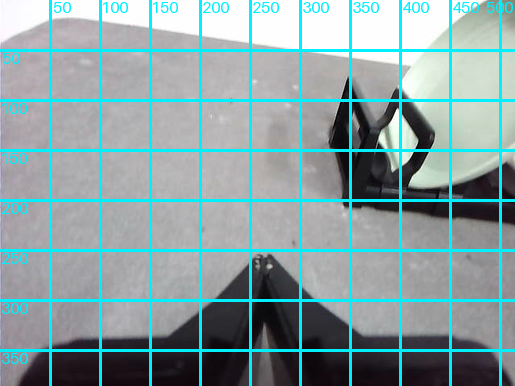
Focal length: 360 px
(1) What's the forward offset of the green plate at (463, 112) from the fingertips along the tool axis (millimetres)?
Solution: 235
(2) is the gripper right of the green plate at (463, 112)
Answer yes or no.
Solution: no
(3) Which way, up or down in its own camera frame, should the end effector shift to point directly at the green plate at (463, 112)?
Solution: up
